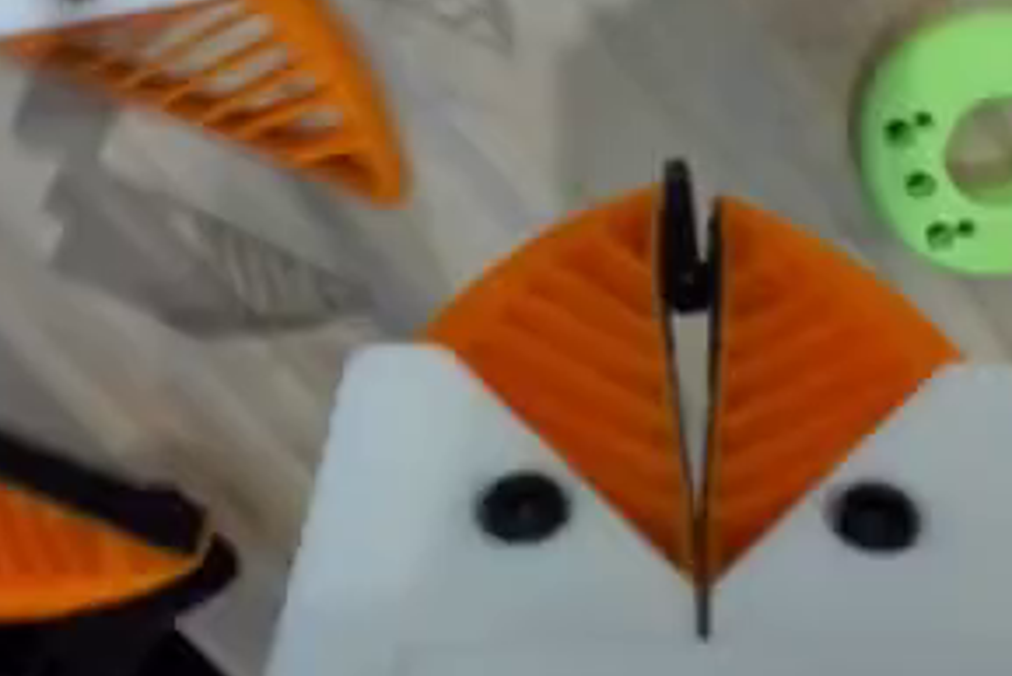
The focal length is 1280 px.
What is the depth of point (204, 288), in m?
0.441
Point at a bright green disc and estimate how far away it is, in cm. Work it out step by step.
Pixel: (996, 225)
Endpoints: (996, 8), (996, 271)
Apparent span = 271 - 8 = 263 px
Physical span ≈ 8.7 cm
Distance from the camera = focal length · physical span / apparent span = 1280 · 8.7 / 263 = 42.3 cm
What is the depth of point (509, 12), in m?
0.415
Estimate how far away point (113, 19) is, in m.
0.236
